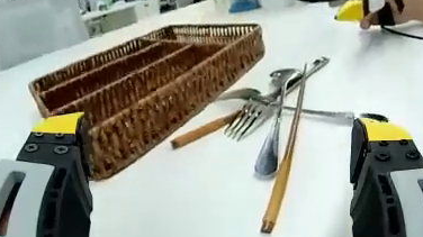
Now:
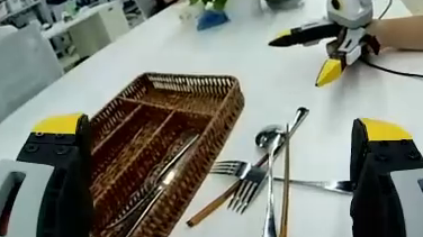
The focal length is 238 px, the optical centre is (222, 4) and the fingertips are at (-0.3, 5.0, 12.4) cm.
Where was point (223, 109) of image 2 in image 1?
[241, 43]
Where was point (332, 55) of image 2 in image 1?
[355, 1]
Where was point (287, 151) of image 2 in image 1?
[302, 88]
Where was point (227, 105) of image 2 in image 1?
[246, 41]
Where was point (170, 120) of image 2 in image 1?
[186, 51]
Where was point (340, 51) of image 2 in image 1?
out of view
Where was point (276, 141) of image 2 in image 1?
[292, 75]
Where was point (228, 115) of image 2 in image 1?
[246, 54]
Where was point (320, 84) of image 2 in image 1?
[340, 17]
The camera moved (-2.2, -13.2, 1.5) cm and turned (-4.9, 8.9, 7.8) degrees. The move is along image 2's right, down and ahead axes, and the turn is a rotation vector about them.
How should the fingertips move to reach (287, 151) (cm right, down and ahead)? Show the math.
Match in image 1: (302, 88)
Lens distortion: too large to triangulate
Depth: about 26.4 cm
Right of the camera: about 8.6 cm
Down from the camera: about 19.4 cm
From the fingertips = (right, down, depth) - fingertips = (8.6, 19.4, 26.4) - (-0.3, 5.0, 12.4) = (8.9, 14.4, 14.0) cm
Between the fingers? no
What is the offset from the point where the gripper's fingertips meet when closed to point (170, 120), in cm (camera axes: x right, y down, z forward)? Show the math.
Match in image 1: (186, 51)
Lens distortion: too large to triangulate
Depth: about 34.3 cm
Right of the camera: about -8.4 cm
Down from the camera: about 18.6 cm
From the fingertips = (right, down, depth) - fingertips = (-8.4, 18.6, 34.3) - (-0.3, 5.0, 12.4) = (-8.1, 13.6, 21.9) cm
Between the fingers? no
